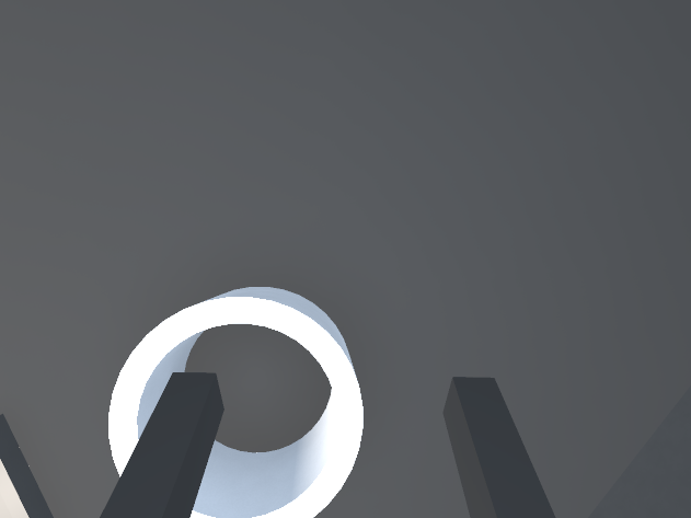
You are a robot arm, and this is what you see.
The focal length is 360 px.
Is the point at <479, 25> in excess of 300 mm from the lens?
no
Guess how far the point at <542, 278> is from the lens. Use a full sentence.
Relative to the camera, the point at <542, 278> sits at a depth of 199 mm.
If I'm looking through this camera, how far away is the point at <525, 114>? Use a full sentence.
The estimated depth of the point at <525, 114> from the camera is 198 mm.
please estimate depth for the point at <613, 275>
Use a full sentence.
The distance between the lens and the point at <613, 275> is 202 mm.
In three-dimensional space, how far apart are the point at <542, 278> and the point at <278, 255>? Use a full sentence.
The direct distance between the point at <542, 278> and the point at <278, 255> works out to 143 mm.
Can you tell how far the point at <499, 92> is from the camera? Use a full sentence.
The point at <499, 92> is at a depth of 197 mm.
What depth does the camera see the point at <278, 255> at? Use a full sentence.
The depth at the point at <278, 255> is 189 mm.
